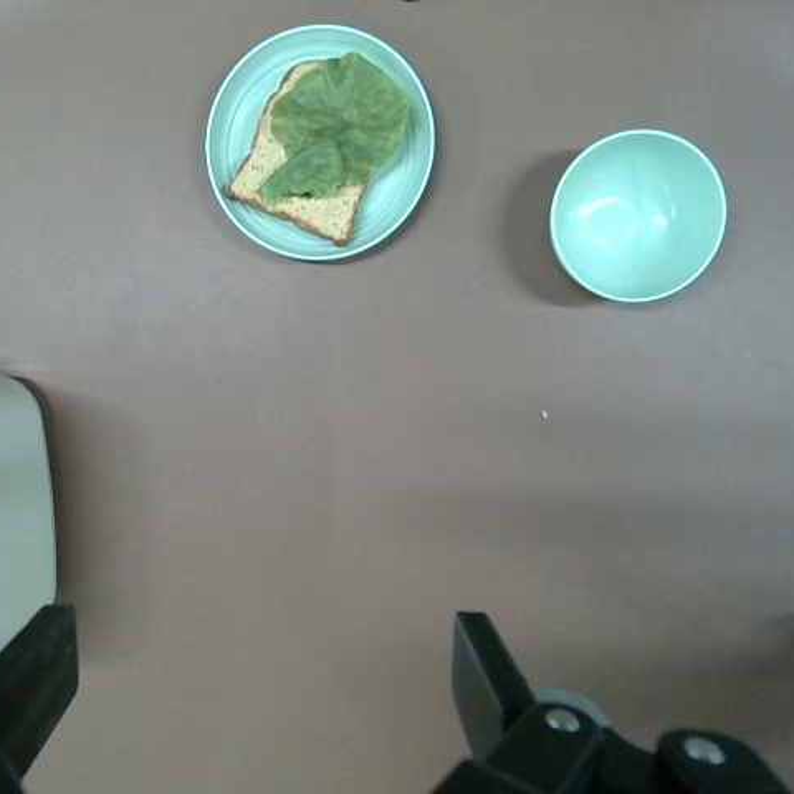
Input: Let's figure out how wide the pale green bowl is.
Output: Just about 132 mm.
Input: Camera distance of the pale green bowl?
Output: 540 mm or so.
